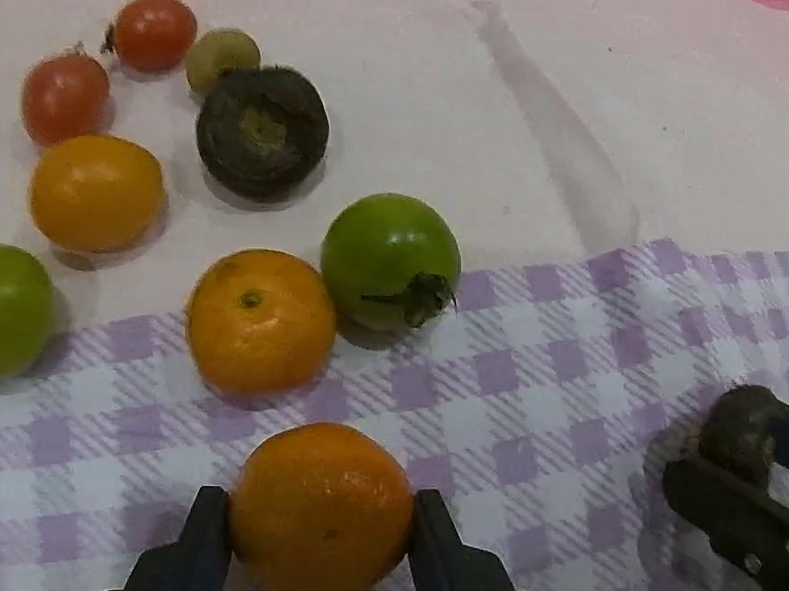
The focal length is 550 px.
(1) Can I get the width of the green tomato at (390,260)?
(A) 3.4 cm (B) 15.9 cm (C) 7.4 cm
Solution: A
